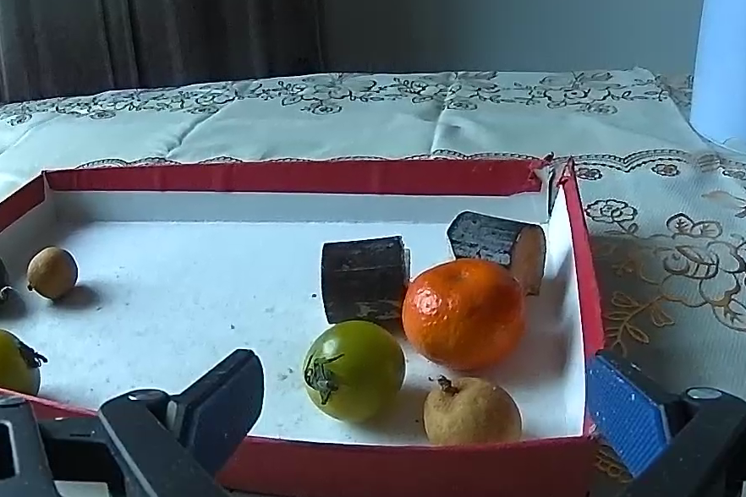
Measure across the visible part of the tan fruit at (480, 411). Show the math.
Real size: about 2.9 cm
Opposite edges: (422, 411), (519, 411)
Size in pixels = 519 - 422 = 97 px
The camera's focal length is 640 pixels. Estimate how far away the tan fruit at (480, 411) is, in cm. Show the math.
Depth = focal length * real size / size in pixels = 640 * 2.9 / 97 = 19.1 cm
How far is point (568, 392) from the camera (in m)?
0.212
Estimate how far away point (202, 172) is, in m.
0.339
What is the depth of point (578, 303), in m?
0.227
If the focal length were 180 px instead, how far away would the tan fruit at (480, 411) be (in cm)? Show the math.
Depth = focal length * real size / size in pixels = 180 * 2.9 / 97 = 5.4 cm
